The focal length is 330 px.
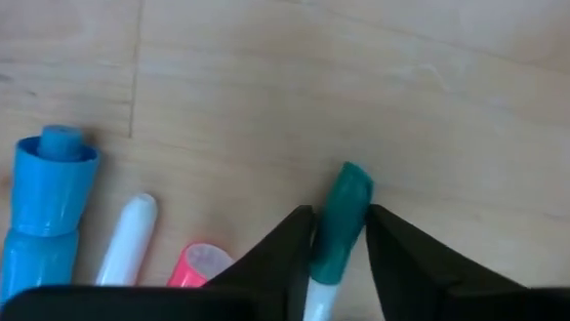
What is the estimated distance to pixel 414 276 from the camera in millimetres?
67

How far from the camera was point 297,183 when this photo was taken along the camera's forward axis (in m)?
0.098

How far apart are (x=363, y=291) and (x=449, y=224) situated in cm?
3.6

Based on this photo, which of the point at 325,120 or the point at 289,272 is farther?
the point at 325,120

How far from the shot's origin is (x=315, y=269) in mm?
97

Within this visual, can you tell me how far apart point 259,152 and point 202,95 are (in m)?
0.022

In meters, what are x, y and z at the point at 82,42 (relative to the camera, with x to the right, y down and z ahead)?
(-0.051, -0.030, 0.086)

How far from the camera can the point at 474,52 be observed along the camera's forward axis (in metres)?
0.086

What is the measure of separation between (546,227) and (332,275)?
73mm

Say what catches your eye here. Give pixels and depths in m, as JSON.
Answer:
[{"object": "teal cap", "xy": [339, 213], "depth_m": 0.094}]

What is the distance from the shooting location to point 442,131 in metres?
0.093

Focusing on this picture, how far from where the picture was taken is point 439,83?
0.292ft

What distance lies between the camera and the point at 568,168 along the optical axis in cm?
9.6

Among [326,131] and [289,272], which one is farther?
[326,131]

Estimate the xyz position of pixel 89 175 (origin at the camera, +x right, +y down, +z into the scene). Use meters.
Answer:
(-0.051, 0.004, 0.090)

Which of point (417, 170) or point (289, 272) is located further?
point (417, 170)

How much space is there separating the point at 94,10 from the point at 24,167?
0.137ft

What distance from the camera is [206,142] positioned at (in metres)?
0.094
